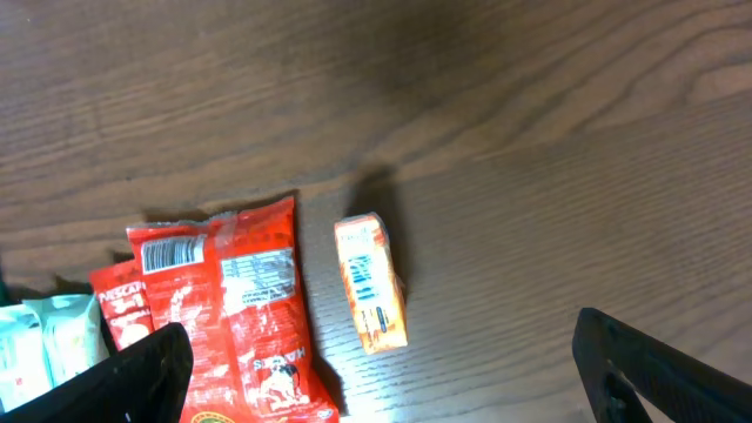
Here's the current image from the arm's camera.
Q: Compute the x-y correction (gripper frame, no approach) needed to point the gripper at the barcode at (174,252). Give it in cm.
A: 12.4 cm to the left / 5.1 cm down
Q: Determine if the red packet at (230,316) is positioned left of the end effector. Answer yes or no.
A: Yes
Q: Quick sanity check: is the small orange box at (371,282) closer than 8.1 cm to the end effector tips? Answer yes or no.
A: No
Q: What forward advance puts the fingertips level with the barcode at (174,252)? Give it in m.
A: 0.131 m
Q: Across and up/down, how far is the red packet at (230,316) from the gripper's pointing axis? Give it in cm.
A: 8.7 cm to the left / 8.4 cm down
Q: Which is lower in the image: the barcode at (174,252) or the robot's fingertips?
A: The robot's fingertips
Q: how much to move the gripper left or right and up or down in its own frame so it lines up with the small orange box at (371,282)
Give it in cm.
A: 0.1 cm to the left / 5.1 cm down
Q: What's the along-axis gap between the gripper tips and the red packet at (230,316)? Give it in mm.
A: 111 mm
